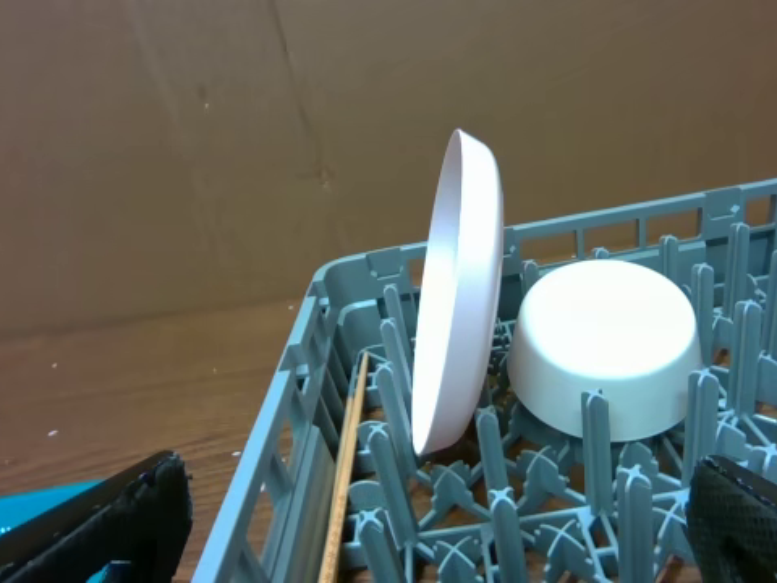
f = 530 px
the thin wooden stick near (348, 462) separation from fingertips: 248 millimeters
